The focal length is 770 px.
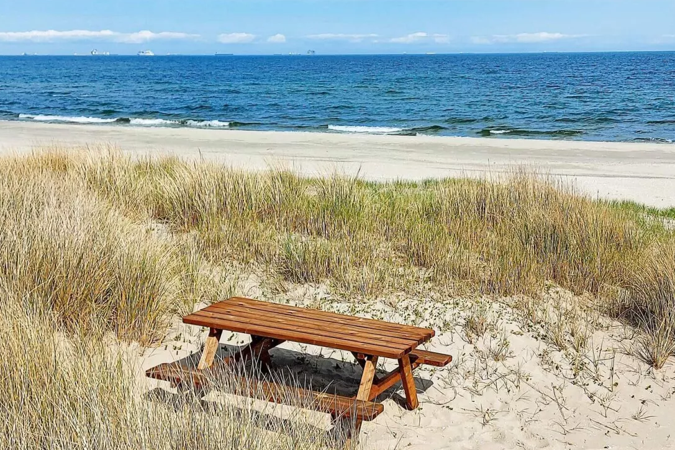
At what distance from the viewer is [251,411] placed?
3.40 metres

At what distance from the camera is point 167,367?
4789mm

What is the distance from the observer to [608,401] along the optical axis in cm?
516

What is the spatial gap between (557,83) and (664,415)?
58.1 m

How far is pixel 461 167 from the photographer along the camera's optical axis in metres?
17.1

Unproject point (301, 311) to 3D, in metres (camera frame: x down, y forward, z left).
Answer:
(0.59, 5.27, 0.25)

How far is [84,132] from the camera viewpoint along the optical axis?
25.5 metres

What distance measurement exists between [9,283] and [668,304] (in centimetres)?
491

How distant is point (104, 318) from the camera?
542cm

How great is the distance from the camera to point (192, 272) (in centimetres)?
647

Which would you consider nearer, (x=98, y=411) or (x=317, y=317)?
(x=98, y=411)

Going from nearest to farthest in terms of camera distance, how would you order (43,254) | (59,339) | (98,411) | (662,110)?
(98,411)
(59,339)
(43,254)
(662,110)

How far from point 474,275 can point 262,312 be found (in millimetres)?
2454

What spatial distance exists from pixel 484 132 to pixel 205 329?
24.8 meters

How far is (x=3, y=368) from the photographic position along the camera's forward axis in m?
3.53

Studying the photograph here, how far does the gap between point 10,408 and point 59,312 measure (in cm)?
209

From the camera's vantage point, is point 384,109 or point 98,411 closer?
point 98,411

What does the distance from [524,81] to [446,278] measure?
59.9m

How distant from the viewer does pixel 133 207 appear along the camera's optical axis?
8480 mm

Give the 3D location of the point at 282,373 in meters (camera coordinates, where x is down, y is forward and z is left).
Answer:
(1.06, 5.51, 0.39)

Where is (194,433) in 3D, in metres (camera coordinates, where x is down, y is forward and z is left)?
(0.88, 3.25, 0.60)

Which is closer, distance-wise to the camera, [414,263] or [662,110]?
[414,263]

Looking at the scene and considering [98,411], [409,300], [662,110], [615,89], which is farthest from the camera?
[615,89]
